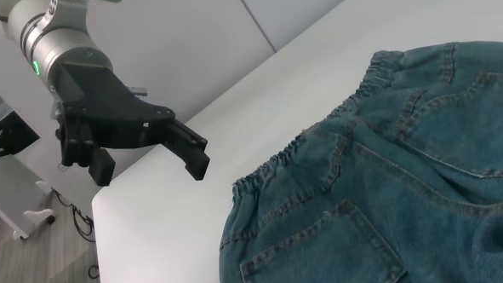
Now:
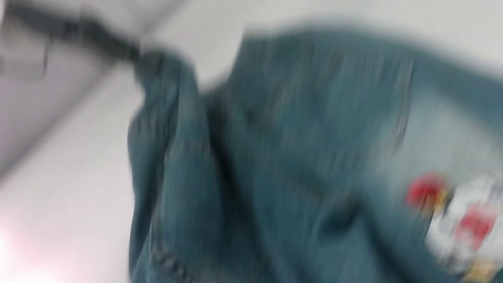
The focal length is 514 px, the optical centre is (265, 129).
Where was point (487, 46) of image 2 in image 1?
out of view
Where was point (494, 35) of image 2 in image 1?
out of view
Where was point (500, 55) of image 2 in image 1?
out of view
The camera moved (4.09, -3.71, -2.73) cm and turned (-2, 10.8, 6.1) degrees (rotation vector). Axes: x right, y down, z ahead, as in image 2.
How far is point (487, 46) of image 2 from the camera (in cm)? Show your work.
Match in image 1: out of view, so can't triangulate
Estimated depth: about 44.3 cm
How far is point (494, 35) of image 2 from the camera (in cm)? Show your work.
Match in image 1: out of view, so can't triangulate
Estimated depth: about 44.6 cm
